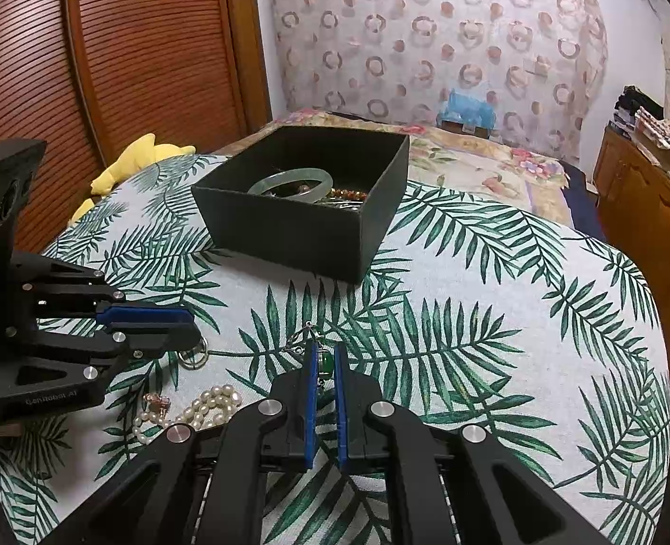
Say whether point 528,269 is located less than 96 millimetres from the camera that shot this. No
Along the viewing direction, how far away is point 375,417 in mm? 75
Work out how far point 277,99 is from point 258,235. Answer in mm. 2379
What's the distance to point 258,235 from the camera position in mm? 193
